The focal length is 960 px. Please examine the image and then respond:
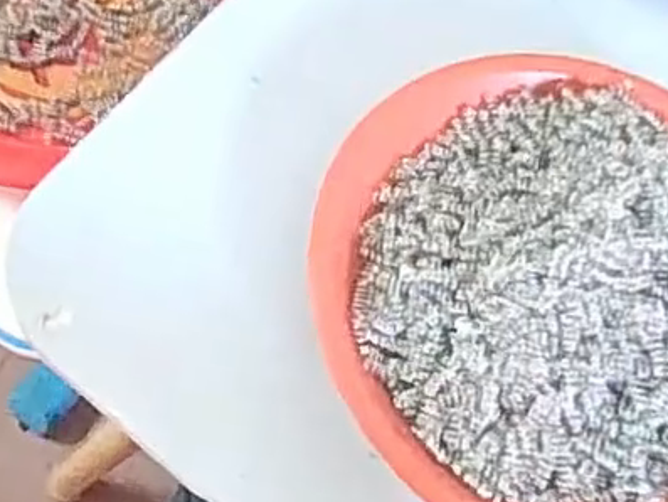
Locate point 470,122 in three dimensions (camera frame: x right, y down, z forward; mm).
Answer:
(54, -53, 403)

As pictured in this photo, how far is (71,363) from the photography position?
0.349 meters

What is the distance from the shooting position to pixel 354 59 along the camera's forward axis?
0.424m

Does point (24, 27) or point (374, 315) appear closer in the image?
point (374, 315)

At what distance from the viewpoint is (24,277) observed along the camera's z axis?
1.153ft

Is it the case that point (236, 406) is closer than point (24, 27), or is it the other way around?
point (236, 406)

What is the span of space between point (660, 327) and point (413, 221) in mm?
95

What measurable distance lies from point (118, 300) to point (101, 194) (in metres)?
0.044

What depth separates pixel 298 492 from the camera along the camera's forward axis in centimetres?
35.5

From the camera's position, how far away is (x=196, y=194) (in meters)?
0.380

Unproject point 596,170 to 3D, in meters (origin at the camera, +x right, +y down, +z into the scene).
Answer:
(0.098, -0.032, 0.388)

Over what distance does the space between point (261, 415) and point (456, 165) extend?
0.126m

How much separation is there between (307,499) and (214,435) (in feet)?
0.129

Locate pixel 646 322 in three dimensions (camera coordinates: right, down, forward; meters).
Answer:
(0.111, 0.025, 0.380)

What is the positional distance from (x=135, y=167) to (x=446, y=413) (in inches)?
5.86

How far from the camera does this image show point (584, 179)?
1.271 ft

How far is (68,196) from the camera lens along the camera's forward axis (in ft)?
1.199

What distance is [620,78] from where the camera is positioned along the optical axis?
1.364 feet

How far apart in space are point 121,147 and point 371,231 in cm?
10.4

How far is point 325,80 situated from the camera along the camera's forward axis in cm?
41.5
